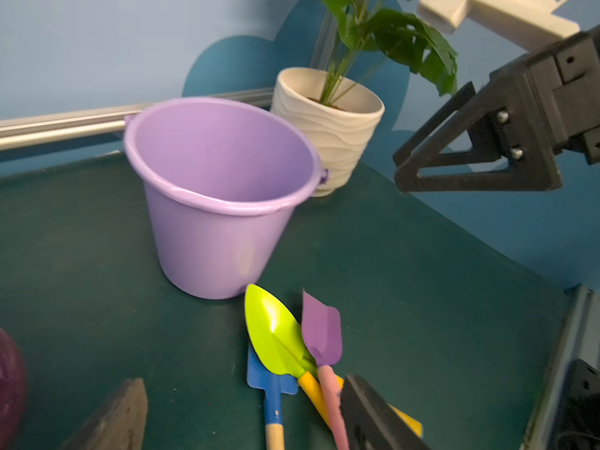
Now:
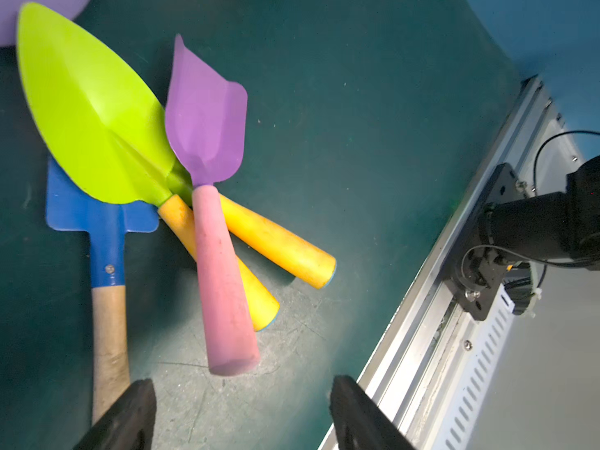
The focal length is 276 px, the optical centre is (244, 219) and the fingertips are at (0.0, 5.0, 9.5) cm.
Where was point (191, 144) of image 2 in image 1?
[313, 342]
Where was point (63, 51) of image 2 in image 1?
[259, 300]
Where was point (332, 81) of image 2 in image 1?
[393, 301]
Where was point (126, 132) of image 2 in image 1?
[280, 335]
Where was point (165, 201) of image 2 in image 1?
[302, 375]
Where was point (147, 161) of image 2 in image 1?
[290, 351]
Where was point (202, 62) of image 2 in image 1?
[314, 298]
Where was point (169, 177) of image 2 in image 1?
[301, 360]
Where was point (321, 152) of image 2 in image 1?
[396, 348]
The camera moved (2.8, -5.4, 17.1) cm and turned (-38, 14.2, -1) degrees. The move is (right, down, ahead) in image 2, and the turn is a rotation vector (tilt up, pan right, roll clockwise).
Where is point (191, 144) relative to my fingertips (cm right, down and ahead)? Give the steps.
Same point in image 1: (313, 342)
Lens distortion: small
With the camera's turn undone = (313, 342) rotated by (38, -14.2, 1) degrees = (238, 149)
Shift in x = 238 - 191 = 47 px
Pixels from centre = 238 - 244 = -6 px
Depth = (focal length · move right - pixels from centre · move ahead) / shift = (276 · 2.8 - (-6) · 17.1) / 47 = (772.8 - (-102.6)) / 47 = 875.4 / 47 = 18.6 cm
Right of the camera ≈ -3.6 cm
Down from the camera ≈ -4.7 cm
Offset = (right, down, depth) - fingertips = (-3.6, -4.7, 18.6) - (0.0, 5.0, 9.5) = (-3.6, -9.7, 9.1) cm
Would the fingertips close on that exact spot? no
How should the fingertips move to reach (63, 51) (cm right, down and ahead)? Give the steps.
Same point in image 1: (259, 300)
Lens distortion: small
With the camera's turn undone = (259, 300) rotated by (38, -14.2, 1) degrees = (187, 108)
Shift in x = 187 - 63 = 124 px
Pixels from centre = 187 - 244 = -57 px
Depth = (focal length · move right - pixels from centre · move ahead) / shift = (276 · 2.8 - (-57) · 17.1) / 124 = (772.8 - (-974.7)) / 124 = 1747.5 / 124 = 14.1 cm
Right of the camera ≈ -9.3 cm
Down from the camera ≈ -8.1 cm
Offset = (right, down, depth) - fingertips = (-9.3, -8.1, 14.1) - (0.0, 5.0, 9.5) = (-9.3, -13.1, 4.6) cm
Would the fingertips close on that exact spot? no
